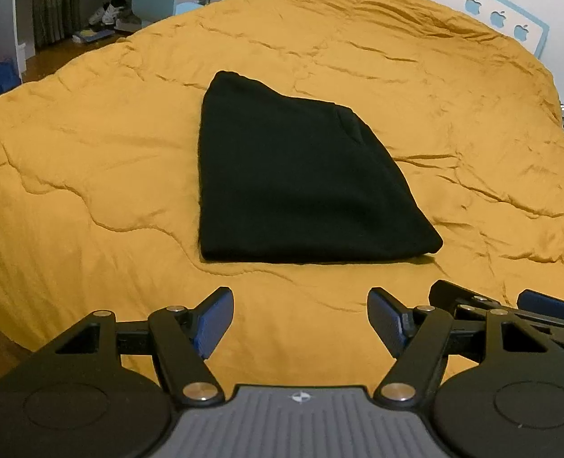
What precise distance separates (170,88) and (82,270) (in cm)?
36.7

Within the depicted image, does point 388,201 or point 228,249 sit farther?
point 388,201

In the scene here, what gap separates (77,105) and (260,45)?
1.590 feet

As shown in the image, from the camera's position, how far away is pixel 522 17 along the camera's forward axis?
1341mm

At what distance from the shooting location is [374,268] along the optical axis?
372mm

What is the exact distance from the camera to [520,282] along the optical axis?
1.315 ft

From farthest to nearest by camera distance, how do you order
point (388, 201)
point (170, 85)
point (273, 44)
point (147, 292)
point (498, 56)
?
point (498, 56), point (273, 44), point (170, 85), point (388, 201), point (147, 292)

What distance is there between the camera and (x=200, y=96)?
52.6cm

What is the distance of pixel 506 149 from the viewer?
68.6 centimetres

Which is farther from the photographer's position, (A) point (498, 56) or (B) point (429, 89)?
(A) point (498, 56)

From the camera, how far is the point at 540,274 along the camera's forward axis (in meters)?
0.418

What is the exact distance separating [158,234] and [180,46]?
51.3 centimetres

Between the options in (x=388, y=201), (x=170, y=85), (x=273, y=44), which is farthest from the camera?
(x=273, y=44)

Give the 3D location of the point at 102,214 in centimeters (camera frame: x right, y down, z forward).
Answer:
(-19.7, -1.4, 33.5)

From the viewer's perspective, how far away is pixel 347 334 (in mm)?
311

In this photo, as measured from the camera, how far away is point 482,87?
104.5cm

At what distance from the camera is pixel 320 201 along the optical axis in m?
0.399

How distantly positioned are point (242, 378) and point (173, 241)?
0.508 feet

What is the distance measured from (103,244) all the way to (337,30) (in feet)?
3.621

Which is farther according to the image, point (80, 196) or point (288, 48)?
point (288, 48)

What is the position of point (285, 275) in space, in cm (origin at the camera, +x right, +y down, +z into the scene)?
(0.3, 4.8, 34.5)

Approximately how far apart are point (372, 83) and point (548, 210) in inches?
19.79

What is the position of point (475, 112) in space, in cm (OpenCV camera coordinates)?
(54.1, -32.7, 80.7)
